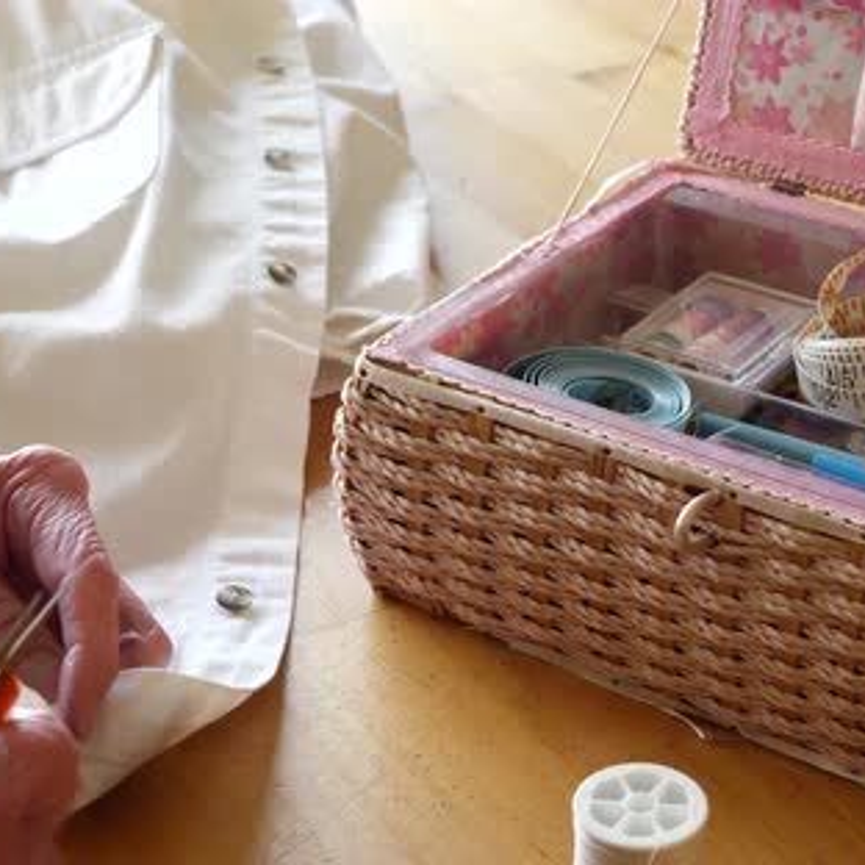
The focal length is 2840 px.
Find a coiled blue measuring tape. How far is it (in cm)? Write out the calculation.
Pixel: (611, 383)
Edges: (514, 361), (694, 406)
Size in the image = sqrt((694 - 514)^2 + (406 - 361)^2) = 186 px
Actual size: about 6.6 cm
Distance from the camera = focal length * actual size / size in the image = 2840 * 6.6 / 186 = 100.8 cm
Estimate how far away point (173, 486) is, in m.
1.05
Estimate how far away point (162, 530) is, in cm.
102.9
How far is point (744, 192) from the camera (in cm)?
108.9
